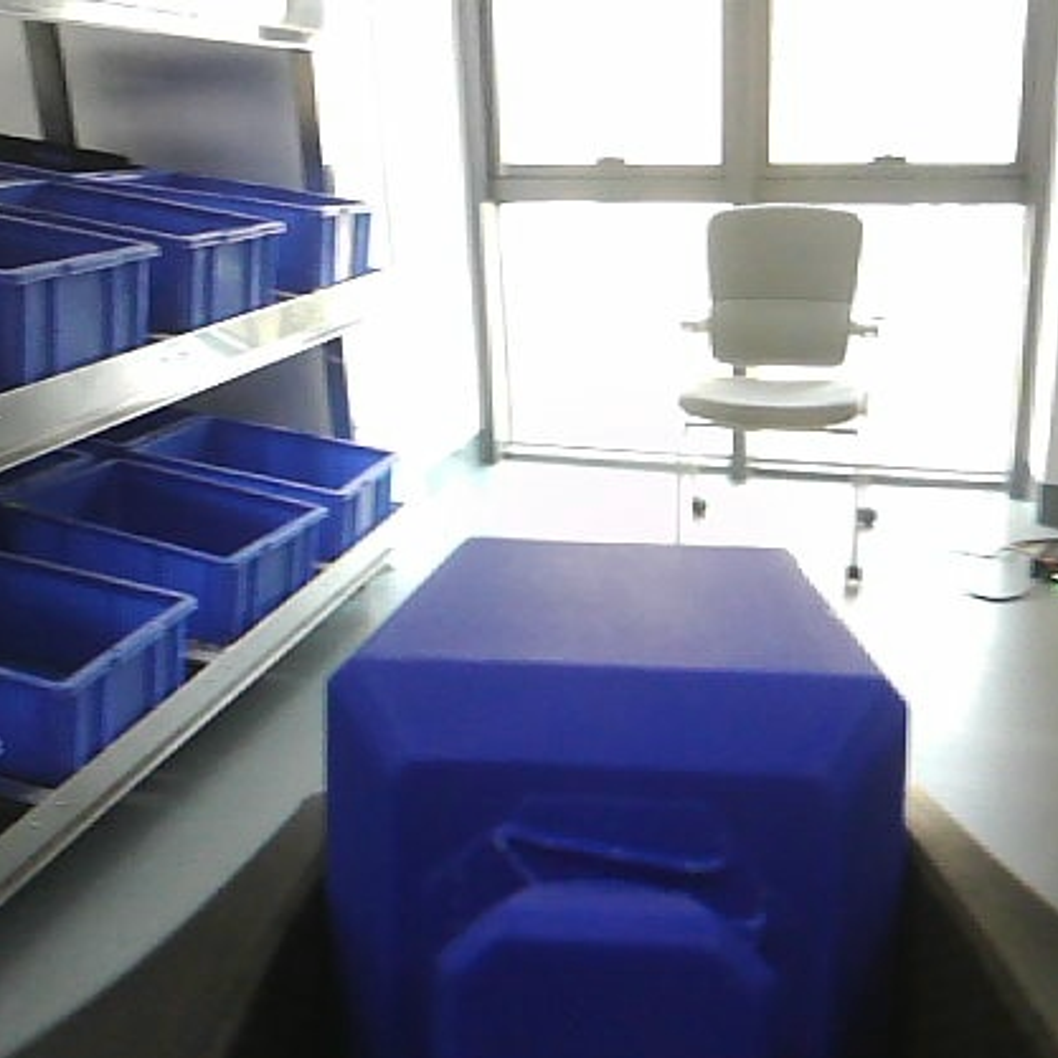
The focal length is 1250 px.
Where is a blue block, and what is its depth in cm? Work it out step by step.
Location: (620, 764)
Endpoints: (328, 877), (901, 877)
Size in the image = 901 - 328 = 573 px
Actual size: about 4.4 cm
Depth = focal length * actual size / size in the image = 1250 * 4.4 / 573 = 9.6 cm
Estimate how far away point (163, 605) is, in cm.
194.4
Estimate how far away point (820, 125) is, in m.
3.689
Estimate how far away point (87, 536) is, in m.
2.162
